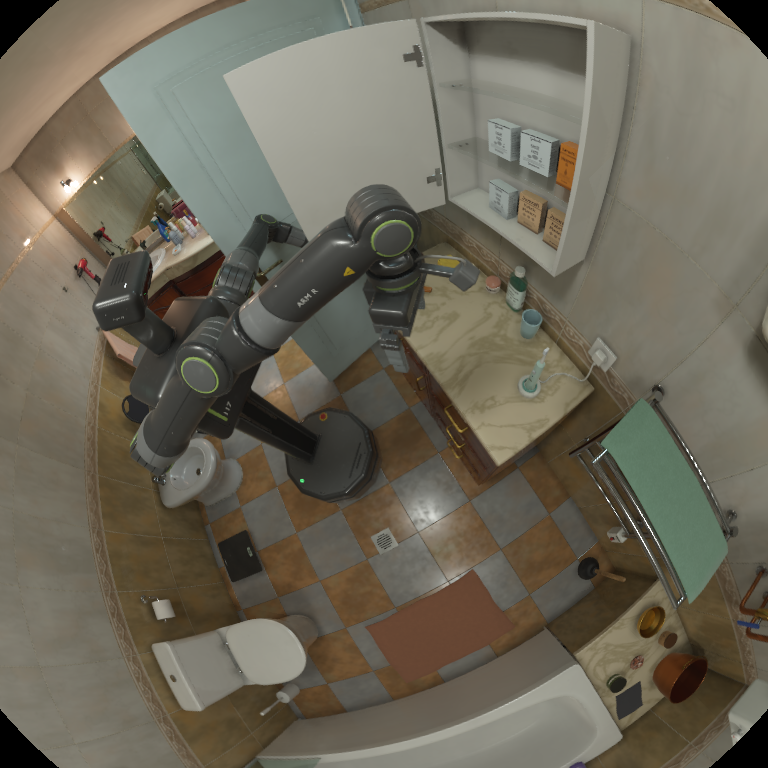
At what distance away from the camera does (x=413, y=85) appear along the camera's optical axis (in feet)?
1.478

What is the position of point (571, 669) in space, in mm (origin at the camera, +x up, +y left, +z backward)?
(-1119, -735, -638)

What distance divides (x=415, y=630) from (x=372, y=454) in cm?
105.0

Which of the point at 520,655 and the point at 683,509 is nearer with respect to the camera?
the point at 683,509

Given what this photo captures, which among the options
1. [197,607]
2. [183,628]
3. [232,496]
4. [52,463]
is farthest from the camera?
[232,496]

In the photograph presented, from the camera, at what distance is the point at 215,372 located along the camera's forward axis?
0.344m

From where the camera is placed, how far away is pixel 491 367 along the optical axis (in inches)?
37.42

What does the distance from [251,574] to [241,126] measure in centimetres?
230.3

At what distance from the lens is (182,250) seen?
5.968 feet

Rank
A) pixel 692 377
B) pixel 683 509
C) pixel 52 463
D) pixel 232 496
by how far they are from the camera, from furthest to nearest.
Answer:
pixel 232 496 → pixel 52 463 → pixel 692 377 → pixel 683 509

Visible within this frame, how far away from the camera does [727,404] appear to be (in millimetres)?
346

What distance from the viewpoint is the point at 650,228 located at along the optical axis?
1.234 ft

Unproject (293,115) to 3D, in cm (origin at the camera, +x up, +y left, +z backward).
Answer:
(57.7, 19.5, -45.1)

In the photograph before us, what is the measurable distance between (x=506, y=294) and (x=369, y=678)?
2.117 m

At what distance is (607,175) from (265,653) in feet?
6.797

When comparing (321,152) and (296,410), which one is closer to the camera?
(321,152)

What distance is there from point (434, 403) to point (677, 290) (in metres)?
1.084

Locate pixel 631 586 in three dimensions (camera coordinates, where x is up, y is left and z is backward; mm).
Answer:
(-979, -1196, -878)

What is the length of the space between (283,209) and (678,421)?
1493 mm

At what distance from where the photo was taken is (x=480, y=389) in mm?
928

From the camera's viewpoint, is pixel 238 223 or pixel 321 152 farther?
pixel 238 223

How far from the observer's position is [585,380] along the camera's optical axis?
0.855m

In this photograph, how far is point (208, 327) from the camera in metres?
0.355
